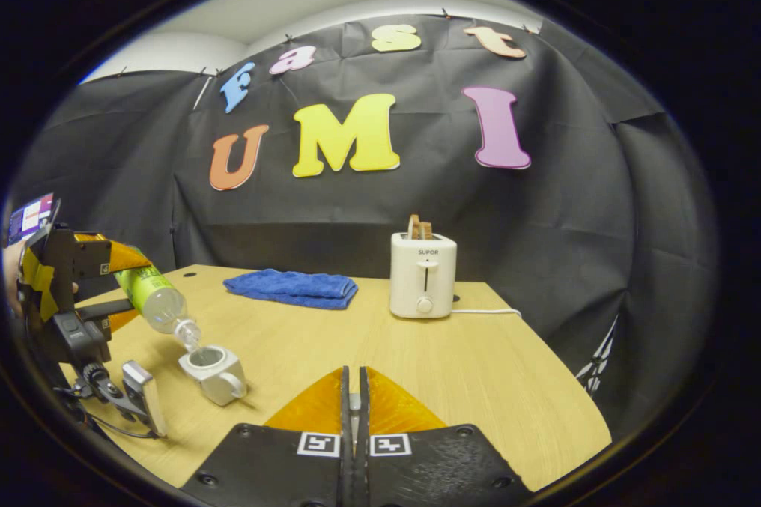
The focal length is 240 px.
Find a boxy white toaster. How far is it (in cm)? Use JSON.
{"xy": [421, 257], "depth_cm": 39.9}
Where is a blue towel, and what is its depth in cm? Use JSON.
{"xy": [324, 291], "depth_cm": 52.6}
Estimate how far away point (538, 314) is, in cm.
51.8
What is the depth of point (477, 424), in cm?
15.8
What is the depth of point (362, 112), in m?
0.576
